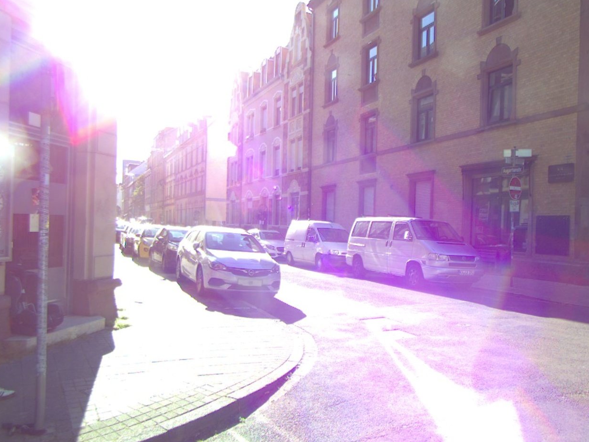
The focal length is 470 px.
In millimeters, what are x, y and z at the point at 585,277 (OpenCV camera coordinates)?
(7988, 1478, 12643)

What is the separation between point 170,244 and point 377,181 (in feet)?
34.8

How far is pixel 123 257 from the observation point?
64.3ft

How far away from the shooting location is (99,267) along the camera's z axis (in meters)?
6.62

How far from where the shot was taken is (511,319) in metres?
7.93

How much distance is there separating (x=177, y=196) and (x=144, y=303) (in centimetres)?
5943

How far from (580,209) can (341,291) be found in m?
7.30

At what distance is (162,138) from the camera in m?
78.0

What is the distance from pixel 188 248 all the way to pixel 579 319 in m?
8.30

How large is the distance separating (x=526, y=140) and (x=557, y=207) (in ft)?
7.49

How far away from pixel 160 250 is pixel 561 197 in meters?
12.1

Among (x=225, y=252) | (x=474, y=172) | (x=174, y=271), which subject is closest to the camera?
(x=225, y=252)

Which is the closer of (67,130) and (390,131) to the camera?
(67,130)

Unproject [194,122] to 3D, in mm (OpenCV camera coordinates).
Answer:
(-12438, -11796, 58661)

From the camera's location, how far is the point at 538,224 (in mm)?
13877

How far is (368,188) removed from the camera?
74.2 feet

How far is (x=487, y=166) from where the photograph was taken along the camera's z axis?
1553cm

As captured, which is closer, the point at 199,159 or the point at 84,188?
the point at 84,188

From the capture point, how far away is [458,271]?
38.6ft

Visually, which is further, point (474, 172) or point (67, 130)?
point (474, 172)

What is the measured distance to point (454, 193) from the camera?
17.1 m

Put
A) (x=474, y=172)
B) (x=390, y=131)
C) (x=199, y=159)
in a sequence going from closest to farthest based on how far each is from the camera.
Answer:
(x=474, y=172)
(x=390, y=131)
(x=199, y=159)

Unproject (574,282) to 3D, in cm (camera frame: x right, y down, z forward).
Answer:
(759, 161, 1251)
